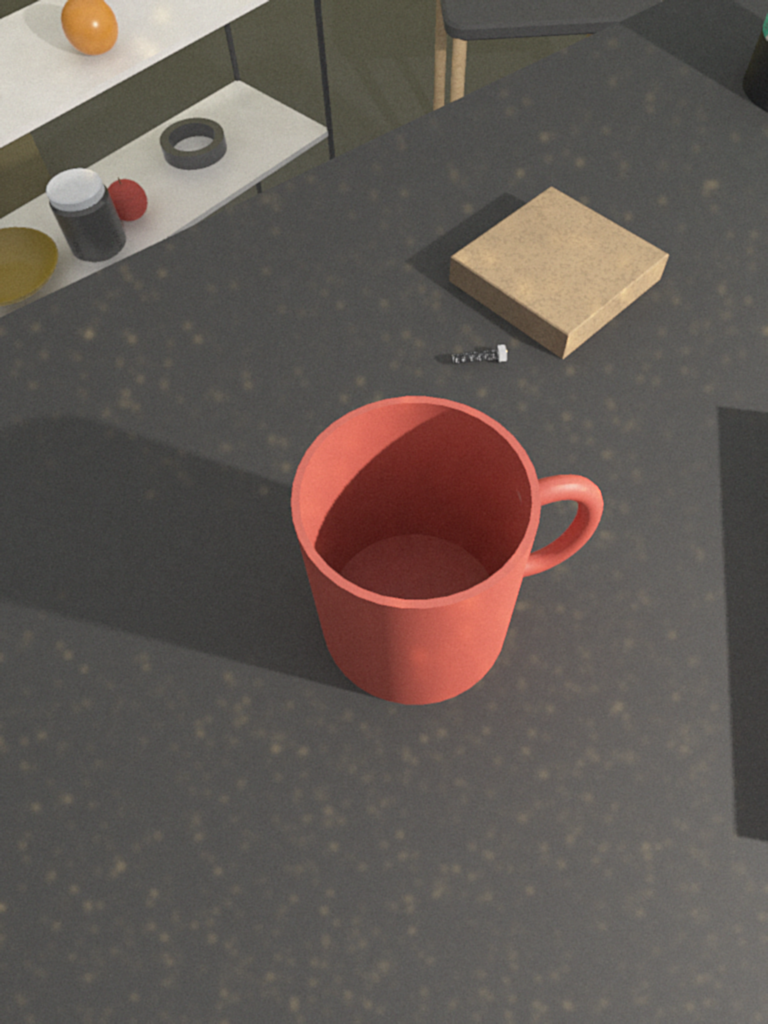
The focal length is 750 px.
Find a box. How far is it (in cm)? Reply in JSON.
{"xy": [557, 270], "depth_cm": 45.4}
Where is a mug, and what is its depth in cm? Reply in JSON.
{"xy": [424, 538], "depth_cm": 38.2}
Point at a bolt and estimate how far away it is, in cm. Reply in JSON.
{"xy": [482, 356], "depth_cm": 43.9}
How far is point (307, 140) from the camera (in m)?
1.25
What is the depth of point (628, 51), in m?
0.61
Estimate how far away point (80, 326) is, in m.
0.47
